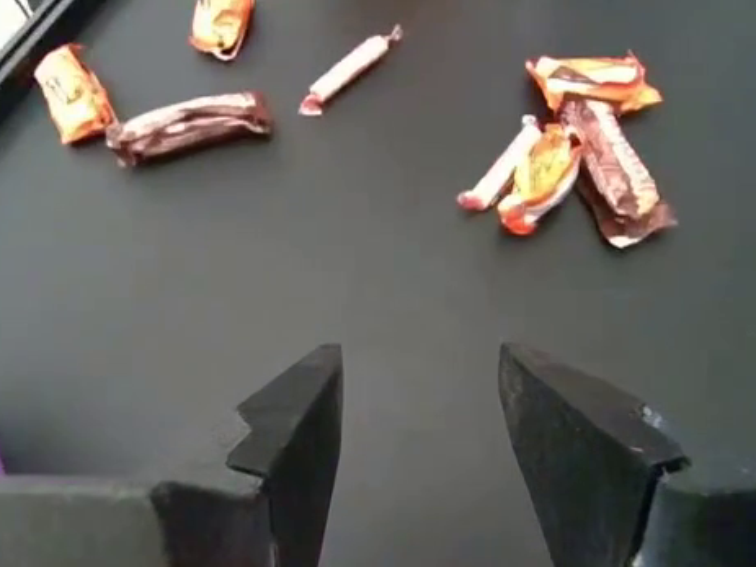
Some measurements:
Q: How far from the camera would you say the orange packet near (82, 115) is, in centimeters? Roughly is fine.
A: roughly 33 centimeters
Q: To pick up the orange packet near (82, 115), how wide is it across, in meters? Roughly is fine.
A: roughly 0.04 meters
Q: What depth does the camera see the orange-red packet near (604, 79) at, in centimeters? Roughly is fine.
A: roughly 32 centimeters
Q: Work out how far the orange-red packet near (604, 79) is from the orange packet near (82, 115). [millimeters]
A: roughly 325 millimeters
